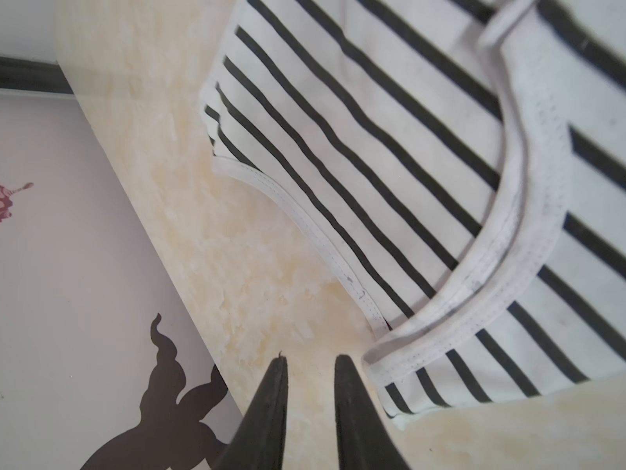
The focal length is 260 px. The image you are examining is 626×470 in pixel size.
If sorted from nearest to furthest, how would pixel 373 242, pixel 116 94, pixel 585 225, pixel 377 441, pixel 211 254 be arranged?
pixel 377 441, pixel 585 225, pixel 373 242, pixel 211 254, pixel 116 94

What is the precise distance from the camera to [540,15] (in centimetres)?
8.8

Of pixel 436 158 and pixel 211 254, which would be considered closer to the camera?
pixel 436 158

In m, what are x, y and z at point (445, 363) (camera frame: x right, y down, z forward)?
(0.070, 0.063, 0.142)

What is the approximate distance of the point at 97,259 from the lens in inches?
13.52

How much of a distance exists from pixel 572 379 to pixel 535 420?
0.090 ft

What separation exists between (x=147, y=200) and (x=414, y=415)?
32.6 centimetres

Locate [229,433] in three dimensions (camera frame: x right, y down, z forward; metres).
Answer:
(-0.107, 0.238, 0.342)

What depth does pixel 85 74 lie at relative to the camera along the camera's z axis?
1.036ft

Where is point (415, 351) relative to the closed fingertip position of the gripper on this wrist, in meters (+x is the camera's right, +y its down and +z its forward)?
(0.061, 0.013, 0.055)

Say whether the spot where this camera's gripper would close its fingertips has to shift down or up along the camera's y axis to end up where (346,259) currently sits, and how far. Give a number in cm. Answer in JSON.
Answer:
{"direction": "up", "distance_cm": 3.4}

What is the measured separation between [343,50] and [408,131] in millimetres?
51

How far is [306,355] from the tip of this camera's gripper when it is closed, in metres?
0.119

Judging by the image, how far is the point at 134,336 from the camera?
0.331m

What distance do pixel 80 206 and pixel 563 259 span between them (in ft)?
1.624

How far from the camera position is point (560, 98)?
9.1cm

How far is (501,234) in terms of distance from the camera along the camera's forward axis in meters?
0.112

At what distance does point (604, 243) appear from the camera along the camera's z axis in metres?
0.095

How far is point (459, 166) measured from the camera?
0.114 metres

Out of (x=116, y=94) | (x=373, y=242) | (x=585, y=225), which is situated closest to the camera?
(x=585, y=225)

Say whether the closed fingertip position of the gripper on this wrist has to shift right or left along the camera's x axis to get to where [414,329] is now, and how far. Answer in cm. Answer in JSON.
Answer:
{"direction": "right", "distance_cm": 5.9}

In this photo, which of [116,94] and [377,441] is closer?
[377,441]

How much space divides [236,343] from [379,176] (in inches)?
8.58

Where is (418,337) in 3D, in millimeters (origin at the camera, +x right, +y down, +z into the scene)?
(58, 52, 148)

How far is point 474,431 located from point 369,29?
196 mm

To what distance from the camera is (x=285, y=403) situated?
0.087m

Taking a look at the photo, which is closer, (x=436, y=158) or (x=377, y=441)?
(x=377, y=441)
